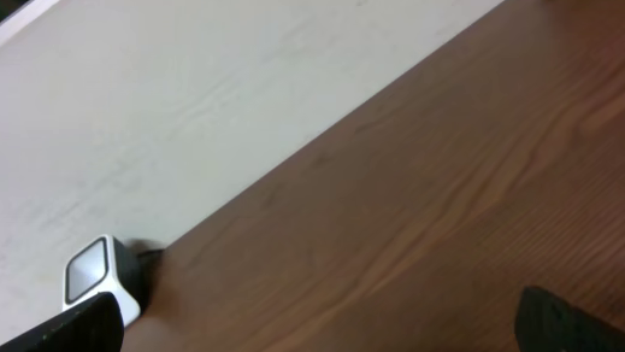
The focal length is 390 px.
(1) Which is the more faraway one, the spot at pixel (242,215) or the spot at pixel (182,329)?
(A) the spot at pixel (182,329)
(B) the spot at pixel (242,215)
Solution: (B) the spot at pixel (242,215)
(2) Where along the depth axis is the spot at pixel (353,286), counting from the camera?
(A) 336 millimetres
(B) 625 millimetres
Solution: (A) 336 millimetres
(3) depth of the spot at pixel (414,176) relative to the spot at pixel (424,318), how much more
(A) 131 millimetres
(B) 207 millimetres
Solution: (A) 131 millimetres
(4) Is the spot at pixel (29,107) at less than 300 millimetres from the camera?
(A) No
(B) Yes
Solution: (A) No
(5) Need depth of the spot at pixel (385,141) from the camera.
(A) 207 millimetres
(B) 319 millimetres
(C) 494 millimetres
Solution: (C) 494 millimetres
